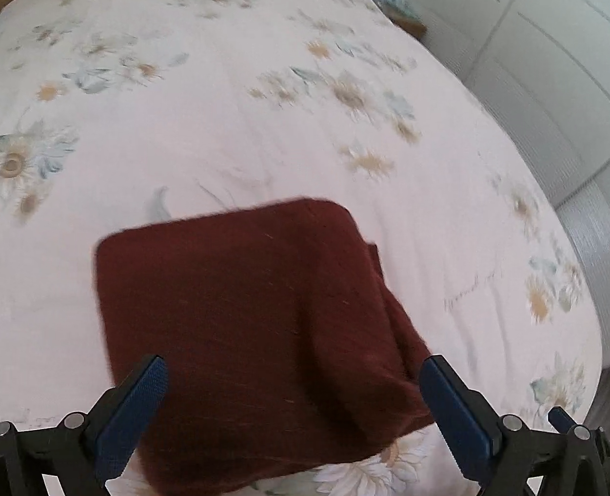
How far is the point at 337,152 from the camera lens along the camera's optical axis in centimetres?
39.0

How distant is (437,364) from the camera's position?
0.322ft

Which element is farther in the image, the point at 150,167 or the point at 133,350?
the point at 150,167

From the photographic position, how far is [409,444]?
24.2 centimetres

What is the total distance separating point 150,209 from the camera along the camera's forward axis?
0.289 meters

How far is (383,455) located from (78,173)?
0.471m

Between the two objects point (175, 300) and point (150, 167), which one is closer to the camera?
point (175, 300)

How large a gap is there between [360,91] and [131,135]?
0.385 meters

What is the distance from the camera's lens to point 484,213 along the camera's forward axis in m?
0.417

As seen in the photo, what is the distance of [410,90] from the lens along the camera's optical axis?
550mm

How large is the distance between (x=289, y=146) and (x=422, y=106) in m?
0.332

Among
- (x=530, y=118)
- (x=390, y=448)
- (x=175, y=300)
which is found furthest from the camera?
(x=530, y=118)

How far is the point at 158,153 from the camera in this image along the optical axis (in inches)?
12.87

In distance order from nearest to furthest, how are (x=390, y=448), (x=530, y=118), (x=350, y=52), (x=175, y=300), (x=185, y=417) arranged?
(x=185, y=417), (x=175, y=300), (x=390, y=448), (x=350, y=52), (x=530, y=118)

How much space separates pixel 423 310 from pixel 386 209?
0.429ft

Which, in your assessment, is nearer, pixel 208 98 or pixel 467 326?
pixel 467 326

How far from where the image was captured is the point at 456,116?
553 mm

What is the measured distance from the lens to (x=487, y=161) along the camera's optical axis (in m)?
0.498

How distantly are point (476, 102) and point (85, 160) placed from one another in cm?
86.4

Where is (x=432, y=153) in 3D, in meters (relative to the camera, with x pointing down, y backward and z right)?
(-0.160, -0.448, 0.208)

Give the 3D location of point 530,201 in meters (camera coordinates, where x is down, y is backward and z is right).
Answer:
(-0.109, -0.487, 0.461)

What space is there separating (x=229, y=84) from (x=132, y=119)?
0.162 metres

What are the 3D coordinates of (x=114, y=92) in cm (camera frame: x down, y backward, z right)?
(-26.3, -37.3, -30.7)
